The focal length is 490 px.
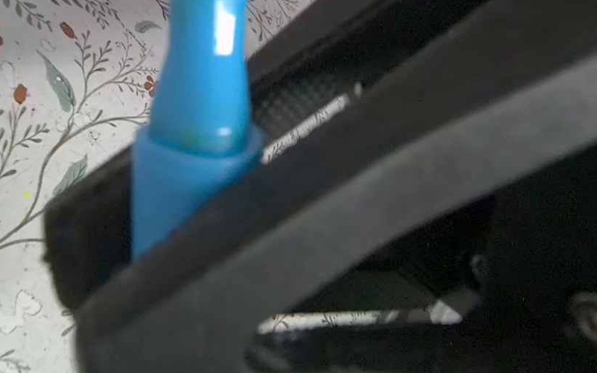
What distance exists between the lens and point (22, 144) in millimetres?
215

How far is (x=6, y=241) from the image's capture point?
201 millimetres

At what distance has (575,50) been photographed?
5.6 cm

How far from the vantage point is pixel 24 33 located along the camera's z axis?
8.90 inches

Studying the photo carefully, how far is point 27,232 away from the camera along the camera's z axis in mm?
210
